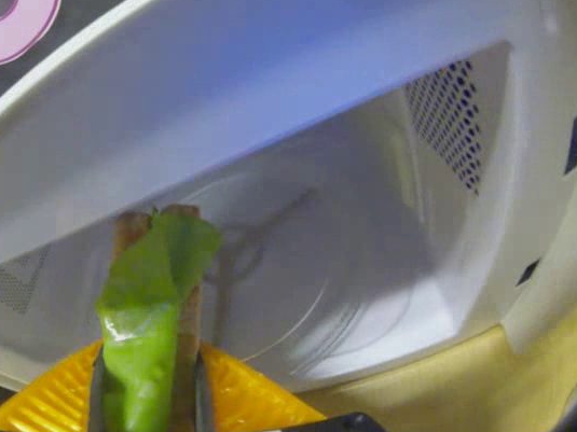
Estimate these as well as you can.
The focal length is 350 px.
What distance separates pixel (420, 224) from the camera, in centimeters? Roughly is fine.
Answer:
The camera is 24 centimeters from pixel (420, 224).
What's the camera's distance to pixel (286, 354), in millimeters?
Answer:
It's about 199 millimeters away.
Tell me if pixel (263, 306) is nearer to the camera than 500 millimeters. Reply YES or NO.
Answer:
YES
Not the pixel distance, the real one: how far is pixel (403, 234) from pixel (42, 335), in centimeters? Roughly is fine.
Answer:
It's about 27 centimeters.
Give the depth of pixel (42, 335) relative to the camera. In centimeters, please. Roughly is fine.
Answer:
The depth is 20 centimeters.
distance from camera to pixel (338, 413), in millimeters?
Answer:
Pixel (338, 413) sits about 202 millimeters away.
